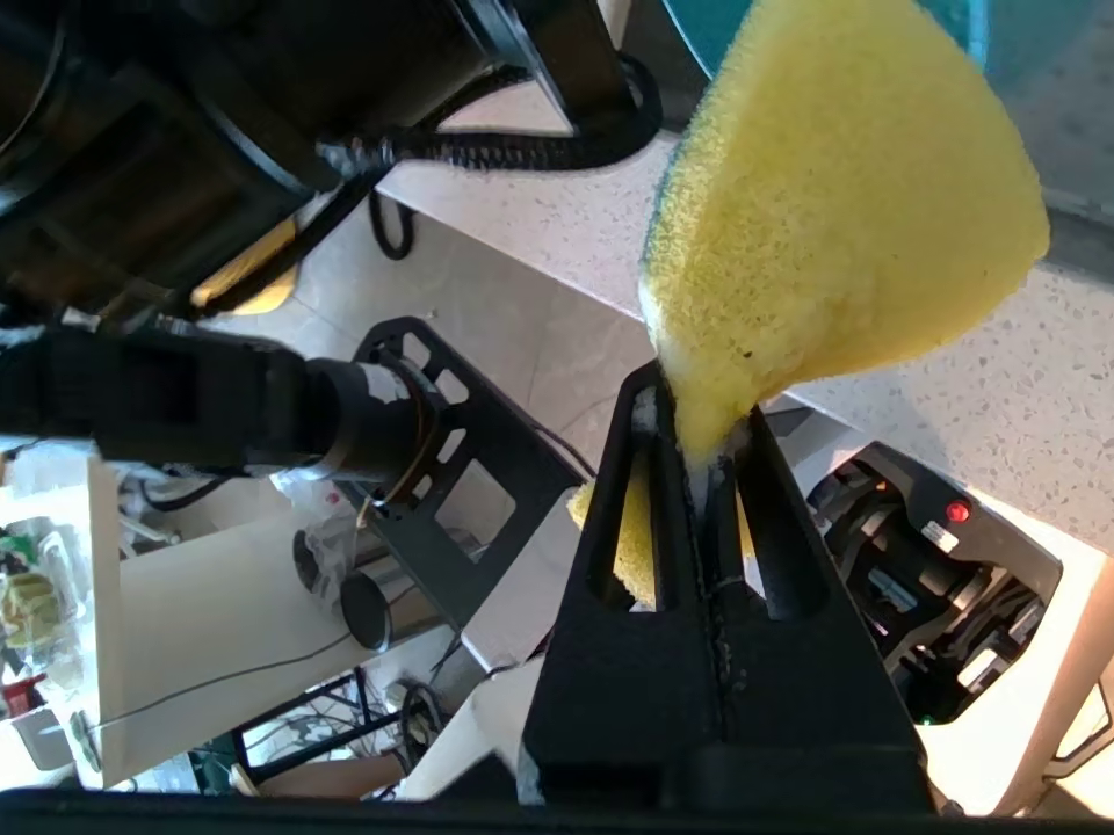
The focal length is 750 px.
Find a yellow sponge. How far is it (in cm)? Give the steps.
Pixel: (831, 233)
Edge pixels: (642, 314), (986, 82)
Size in pixels = √((986 - 642)² + (314 - 82)²) = 415 px
Actual size ≈ 5.8 cm
Depth = focal length · actual size / size in pixels = 750 · 5.8 / 415 = 10.5 cm
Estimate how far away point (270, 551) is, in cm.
206.2
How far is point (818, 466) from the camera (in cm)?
108.8
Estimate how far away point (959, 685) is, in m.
1.045
